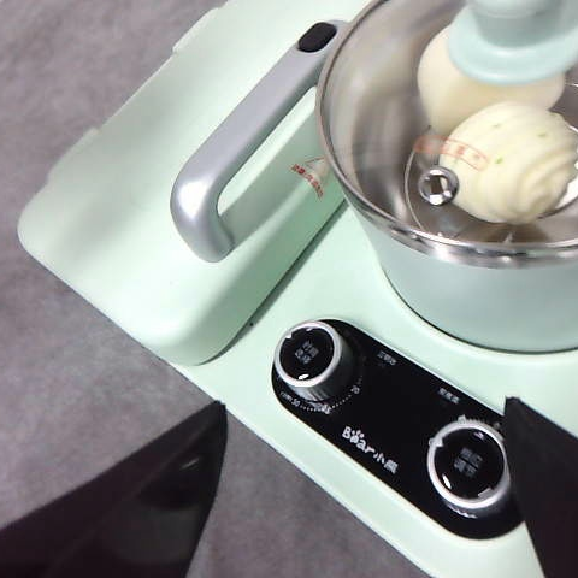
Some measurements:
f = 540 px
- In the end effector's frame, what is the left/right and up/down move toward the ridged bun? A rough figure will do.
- 58 mm right and 42 mm up should do it.
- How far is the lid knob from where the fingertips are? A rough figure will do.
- approx 132 mm
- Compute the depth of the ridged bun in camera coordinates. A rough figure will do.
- About 216 mm from the camera.
